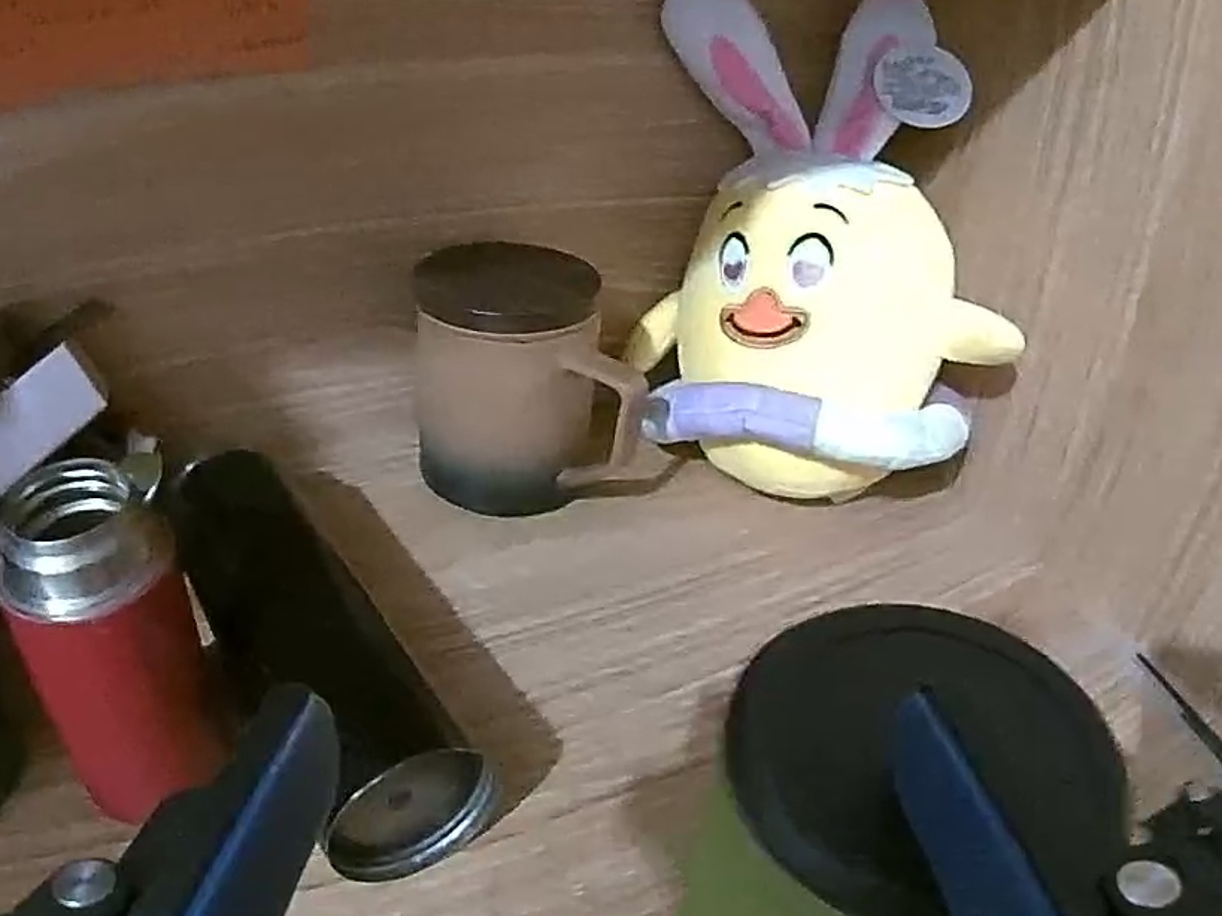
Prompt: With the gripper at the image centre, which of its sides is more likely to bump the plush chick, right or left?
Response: right

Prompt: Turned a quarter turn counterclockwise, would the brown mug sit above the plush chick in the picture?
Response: no

